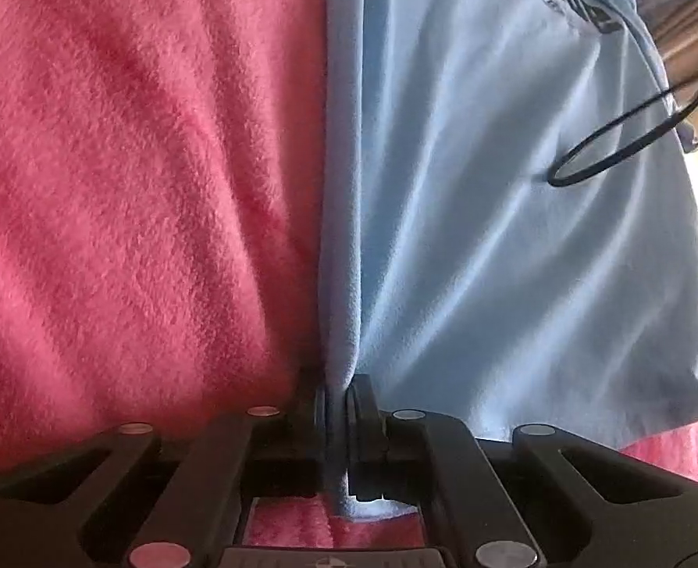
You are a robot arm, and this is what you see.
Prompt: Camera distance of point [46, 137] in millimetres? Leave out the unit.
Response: 115

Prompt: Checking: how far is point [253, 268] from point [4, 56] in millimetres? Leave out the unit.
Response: 82

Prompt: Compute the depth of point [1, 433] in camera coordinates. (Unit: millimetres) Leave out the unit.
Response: 100

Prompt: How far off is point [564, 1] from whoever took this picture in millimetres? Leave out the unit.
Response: 390

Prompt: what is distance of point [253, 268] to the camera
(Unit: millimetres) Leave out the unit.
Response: 151

